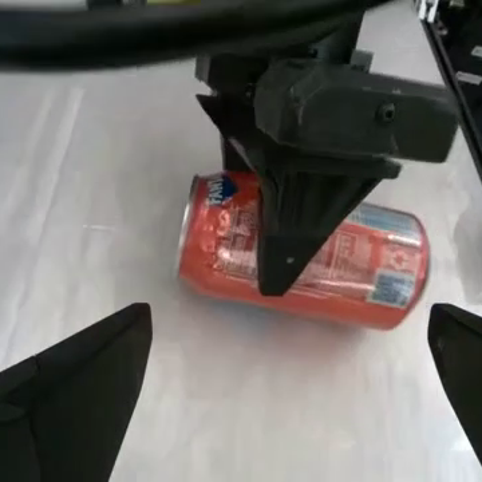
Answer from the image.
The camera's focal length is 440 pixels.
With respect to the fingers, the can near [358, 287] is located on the right.
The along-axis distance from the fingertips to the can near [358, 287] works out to 76 mm.
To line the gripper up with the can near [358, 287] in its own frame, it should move 38 mm right and 27 mm down.
